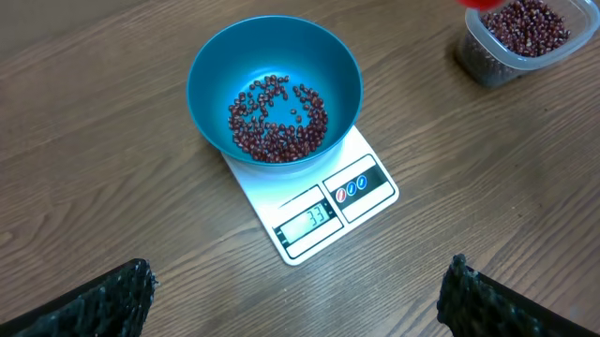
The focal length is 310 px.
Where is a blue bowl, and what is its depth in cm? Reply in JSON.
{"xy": [276, 45], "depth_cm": 34.1}
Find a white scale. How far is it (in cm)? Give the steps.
Position in the image: (315, 197)
Edges: (256, 212), (368, 146)
Apparent span = √((368 - 256)² + (212 - 146)²) = 130 px
Physical span ≈ 15.0 cm
Depth = focal length × physical span / apparent span = 310 × 15.0 / 130 = 35.8 cm
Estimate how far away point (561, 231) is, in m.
0.35
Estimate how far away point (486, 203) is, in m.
0.36
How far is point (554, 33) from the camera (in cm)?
40.3
